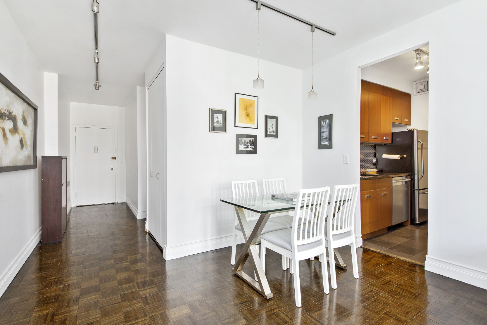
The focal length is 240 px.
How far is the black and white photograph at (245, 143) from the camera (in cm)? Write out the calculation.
Endpoints: (235, 143), (257, 143)
Physical size ≈ 30.8 cm
Size in pixels = 257 − 235 = 22 px
Distance from the camera = focal length × physical size / size in pixels = 240 × 30.8 / 22 = 336.0 cm
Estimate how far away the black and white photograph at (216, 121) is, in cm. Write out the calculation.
Endpoints: (218, 108), (218, 132)
Physical size ≈ 31.1 cm
Size in pixels = 132 − 108 = 24 px
Distance from the camera = focal length × physical size / size in pixels = 240 × 31.1 / 24 = 311.0 cm
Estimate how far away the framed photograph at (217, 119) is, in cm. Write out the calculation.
Endpoints: (217, 108), (218, 132)
Physical size ≈ 31.2 cm
Size in pixels = √((218 − 217)² + (132 − 108)²) = 24 px
Distance from the camera = focal length × physical size / size in pixels = 240 × 31.2 / 24 = 312.0 cm
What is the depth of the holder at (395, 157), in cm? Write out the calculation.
Endpoints: (382, 156), (405, 156)
Physical size ≈ 42.9 cm
Size in pixels = 405 − 382 = 23 px
Distance from the camera = focal length × physical size / size in pixels = 240 × 42.9 / 23 = 447.7 cm
